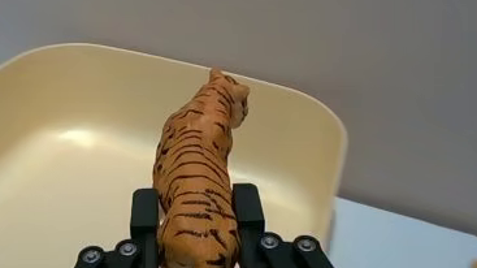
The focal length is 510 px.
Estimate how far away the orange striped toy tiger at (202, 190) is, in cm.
17.4
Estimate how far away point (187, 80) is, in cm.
38.1
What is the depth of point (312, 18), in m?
0.328
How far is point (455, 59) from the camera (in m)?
0.304
